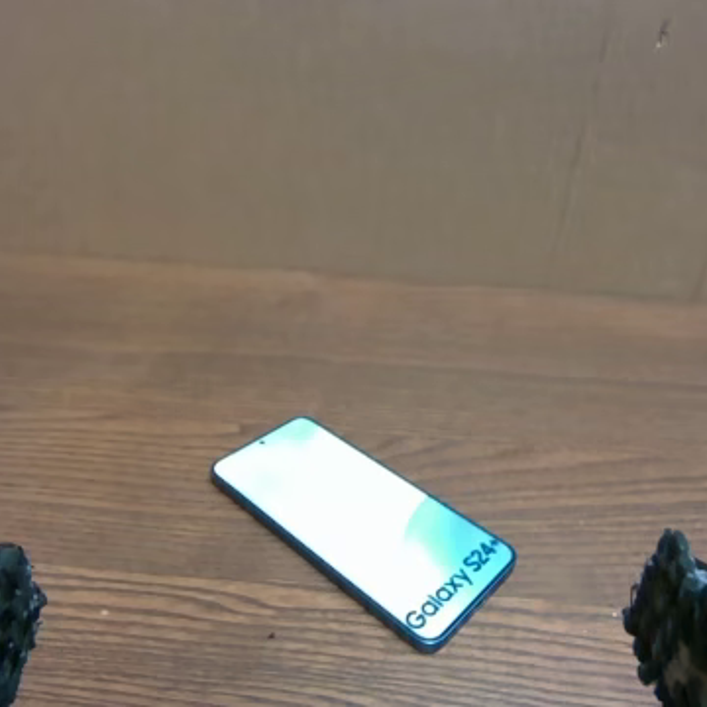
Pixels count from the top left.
How far away is the phone from the hand's fingertips (centimeters)? Answer in JSON. Answer: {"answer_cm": 22.8}
